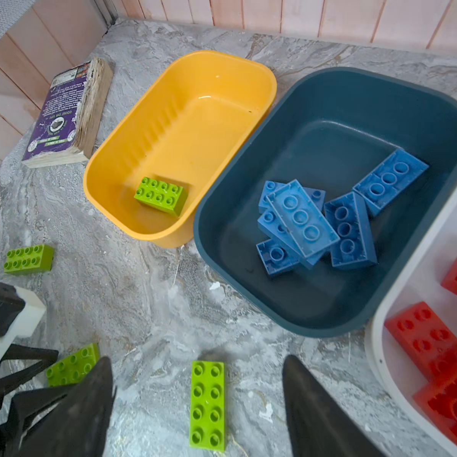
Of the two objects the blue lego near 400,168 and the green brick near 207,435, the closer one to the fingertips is the green brick.
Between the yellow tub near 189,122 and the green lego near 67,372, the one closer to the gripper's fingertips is the green lego.
